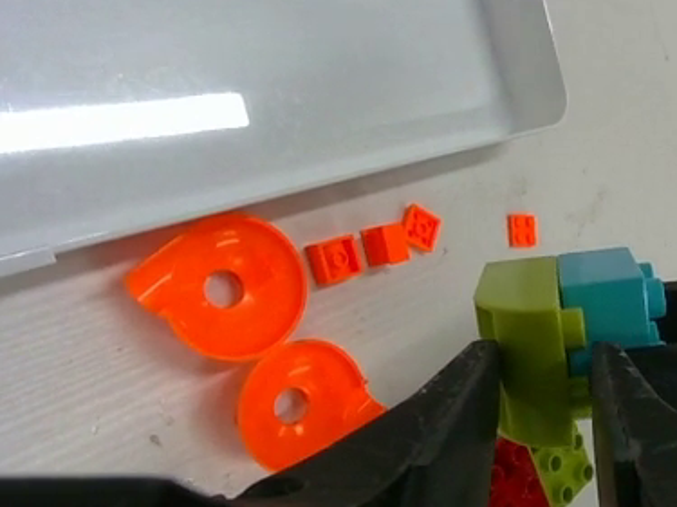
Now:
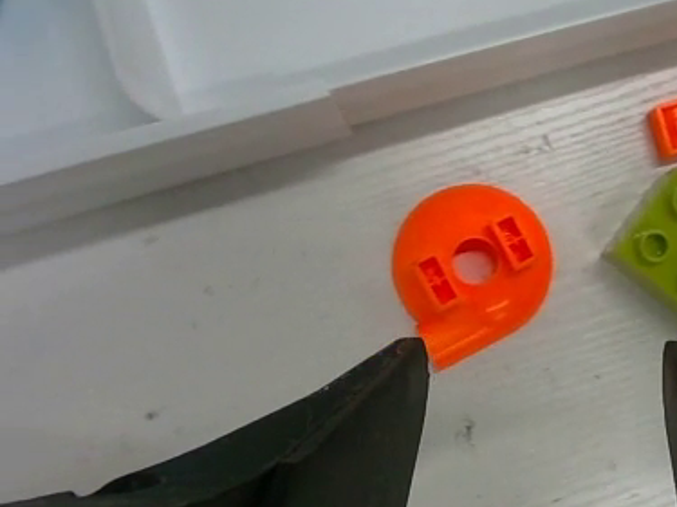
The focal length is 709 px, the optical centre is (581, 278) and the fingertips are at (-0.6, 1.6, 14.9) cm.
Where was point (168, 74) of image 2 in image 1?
out of view
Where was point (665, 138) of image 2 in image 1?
[325, 269]
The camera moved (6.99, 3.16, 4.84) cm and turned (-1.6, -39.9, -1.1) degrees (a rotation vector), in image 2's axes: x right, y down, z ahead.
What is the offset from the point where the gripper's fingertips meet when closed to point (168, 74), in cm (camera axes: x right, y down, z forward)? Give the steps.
In image 1: out of view, so can't triangulate
Depth by eye ~ 19.2 cm
Right of the camera = (x - centre x) * depth / focal length = (168 - 581) * 19.2 / 709 = -11.2 cm
Down from the camera = (y - centre y) * depth / focal length = (74 - 278) * 19.2 / 709 = -5.5 cm
Offset = (right, down, depth) - fingertips = (-11.2, -5.5, 19.2) - (-0.6, 1.6, 14.9) = (-10.6, -7.1, 4.3) cm
Between the fingers? no
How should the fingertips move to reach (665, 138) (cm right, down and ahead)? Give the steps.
In image 1: (325, 269)
Lens distortion: small
With the camera's turn undone = (325, 269) rotated by (1.6, 39.9, 1.1) degrees = (840, 248)
Disparity in x = 840 - 665 = 175 px
Pixels from centre = 840 - 581 = 259 px
Depth = (focal length * move right - pixels from centre * move ahead) / disparity = (709 * 6.99 - 259 * 4.84) / 175 = (4955.91 - 1253.56) / 175 = 3702.35 / 175 = 21.2 cm
Right of the camera = (x - centre x) * depth / focal length = (665 - 581) * 21.2 / 709 = 2.5 cm
Down from the camera = (y - centre y) * depth / focal length = (138 - 278) * 21.2 / 709 = -4.2 cm
Offset = (right, down, depth) - fingertips = (2.5, -4.2, 21.2) - (-0.6, 1.6, 14.9) = (3.1, -5.8, 6.3) cm
Between the fingers? no
